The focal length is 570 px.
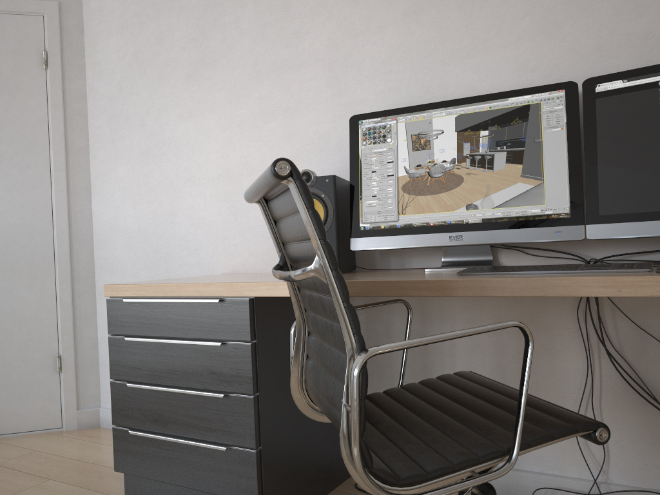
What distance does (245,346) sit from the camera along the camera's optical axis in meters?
1.64

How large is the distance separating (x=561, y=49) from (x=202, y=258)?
1621 mm

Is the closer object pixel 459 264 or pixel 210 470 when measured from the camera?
pixel 210 470

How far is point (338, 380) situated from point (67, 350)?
7.05 feet

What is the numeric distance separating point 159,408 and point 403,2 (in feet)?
5.26

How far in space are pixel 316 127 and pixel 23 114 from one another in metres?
1.59

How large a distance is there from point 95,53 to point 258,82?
1049 millimetres

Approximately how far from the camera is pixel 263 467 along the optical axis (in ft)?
5.39

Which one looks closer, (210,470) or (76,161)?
(210,470)

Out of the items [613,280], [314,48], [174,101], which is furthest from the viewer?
[174,101]

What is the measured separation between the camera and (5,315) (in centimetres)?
277

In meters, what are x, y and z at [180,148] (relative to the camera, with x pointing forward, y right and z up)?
(2.57, -0.67, 0.44)

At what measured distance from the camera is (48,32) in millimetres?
2836

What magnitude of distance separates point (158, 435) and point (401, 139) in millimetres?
1224

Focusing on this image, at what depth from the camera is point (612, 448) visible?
170 centimetres

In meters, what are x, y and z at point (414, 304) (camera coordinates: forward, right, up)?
(2.01, 0.30, -0.20)

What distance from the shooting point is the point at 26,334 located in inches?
110

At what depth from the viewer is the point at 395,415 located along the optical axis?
51.8 inches

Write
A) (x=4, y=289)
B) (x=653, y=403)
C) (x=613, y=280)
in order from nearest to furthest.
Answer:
1. (x=613, y=280)
2. (x=653, y=403)
3. (x=4, y=289)

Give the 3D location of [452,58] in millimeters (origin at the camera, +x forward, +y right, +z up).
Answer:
(1924, 413, 635)

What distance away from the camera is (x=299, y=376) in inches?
56.1

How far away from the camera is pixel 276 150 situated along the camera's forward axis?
230 cm

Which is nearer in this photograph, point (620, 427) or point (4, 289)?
point (620, 427)
